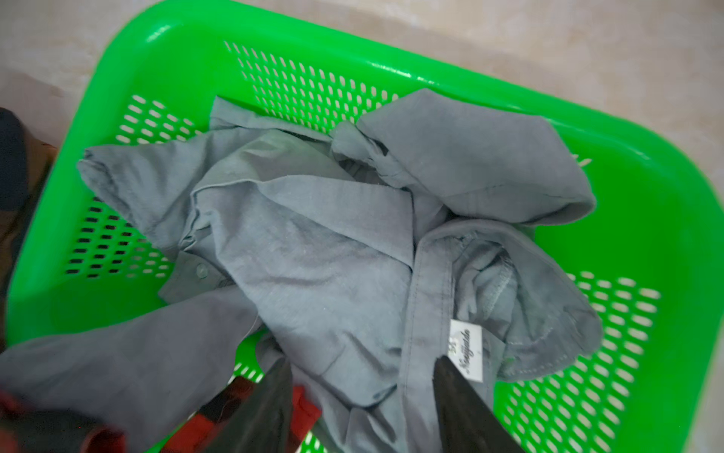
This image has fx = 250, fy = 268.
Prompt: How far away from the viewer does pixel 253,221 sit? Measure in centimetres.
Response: Looks like 19.5 centimetres.

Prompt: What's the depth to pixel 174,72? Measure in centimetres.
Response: That's 18.9 centimetres.

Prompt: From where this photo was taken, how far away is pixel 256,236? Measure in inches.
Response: Estimated at 7.6 inches.

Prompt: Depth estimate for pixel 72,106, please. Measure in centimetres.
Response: 28.4 centimetres, roughly.

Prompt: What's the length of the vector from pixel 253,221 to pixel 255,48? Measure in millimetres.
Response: Best guess: 112 millimetres.

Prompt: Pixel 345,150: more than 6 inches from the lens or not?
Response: Yes.

